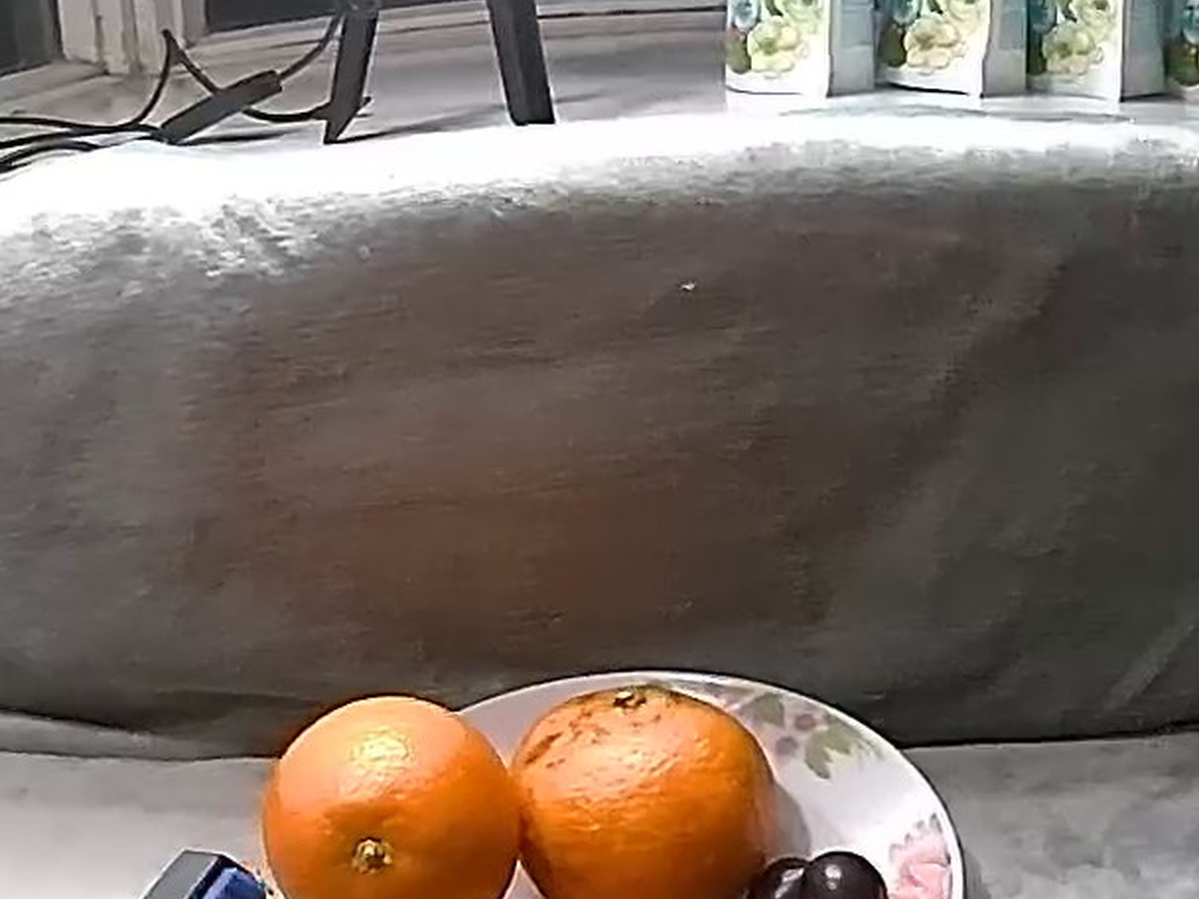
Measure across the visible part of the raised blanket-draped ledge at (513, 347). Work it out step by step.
True span ≈ 17.1 cm
Edge pixels: (510, 127), (520, 681)
Span in pixels = √((520 - 510)² + (681 - 127)²) = 554 px
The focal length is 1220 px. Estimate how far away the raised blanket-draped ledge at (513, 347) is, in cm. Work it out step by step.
Depth = focal length × true span / span in pixels = 1220 × 17.1 / 554 = 37.7 cm
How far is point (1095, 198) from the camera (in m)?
0.321
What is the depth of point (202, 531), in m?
0.349
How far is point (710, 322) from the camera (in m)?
0.334
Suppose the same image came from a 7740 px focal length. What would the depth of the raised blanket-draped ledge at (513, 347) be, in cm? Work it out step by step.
Depth = focal length × true span / span in pixels = 7740 × 17.1 / 554 = 238.9 cm
